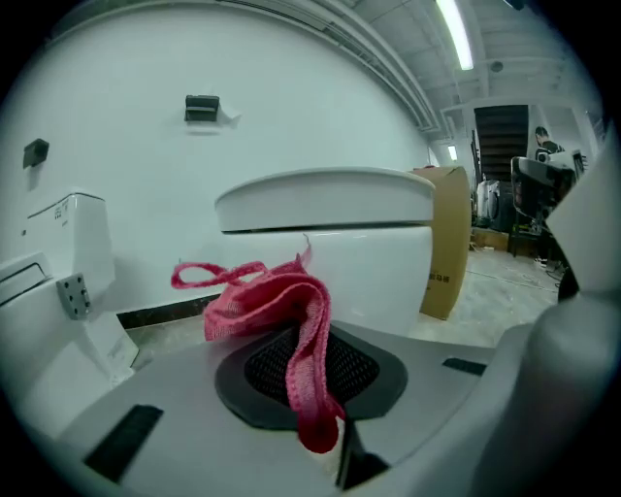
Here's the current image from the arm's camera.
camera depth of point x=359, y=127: 43.7 in
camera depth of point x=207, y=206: 23.9 in
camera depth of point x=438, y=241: 19.0 in
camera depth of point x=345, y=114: 39.3 in
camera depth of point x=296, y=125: 30.8 in
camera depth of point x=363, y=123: 44.8 in
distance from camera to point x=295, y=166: 32.7 in
